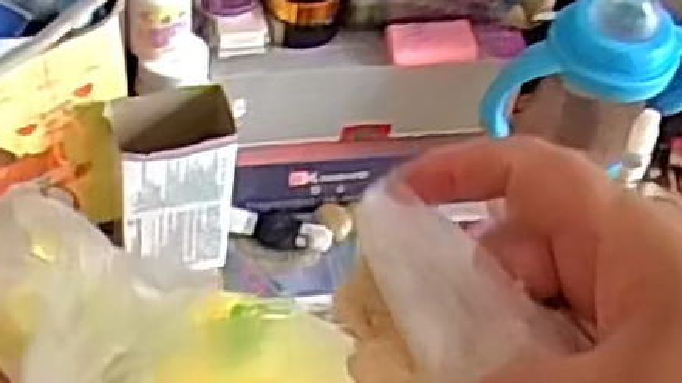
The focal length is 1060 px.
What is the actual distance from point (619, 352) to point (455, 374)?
5.3cm

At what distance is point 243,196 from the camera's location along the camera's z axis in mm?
645

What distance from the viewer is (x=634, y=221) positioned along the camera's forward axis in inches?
11.10

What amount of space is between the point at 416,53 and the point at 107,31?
182 mm

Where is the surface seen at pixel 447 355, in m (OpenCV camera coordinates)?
(0.030, 0.047, 0.308)

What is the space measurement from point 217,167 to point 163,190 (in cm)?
3.1

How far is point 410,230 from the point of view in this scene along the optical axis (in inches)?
12.57

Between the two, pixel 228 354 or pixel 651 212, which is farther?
pixel 228 354

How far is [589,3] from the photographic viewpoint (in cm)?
58.6

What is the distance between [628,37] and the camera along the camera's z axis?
0.585 metres

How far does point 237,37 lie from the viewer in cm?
59.0

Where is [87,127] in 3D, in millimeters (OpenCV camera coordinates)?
(-130, -33, 539)

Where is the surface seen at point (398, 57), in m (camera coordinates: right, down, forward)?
(0.031, -0.074, 0.604)

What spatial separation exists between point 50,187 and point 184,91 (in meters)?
0.092

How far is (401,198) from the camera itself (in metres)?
0.320

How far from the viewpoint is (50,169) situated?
55.4 centimetres

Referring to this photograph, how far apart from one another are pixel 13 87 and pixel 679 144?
17.55 inches

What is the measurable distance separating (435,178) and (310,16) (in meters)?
0.310

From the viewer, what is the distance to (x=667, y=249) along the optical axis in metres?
0.276
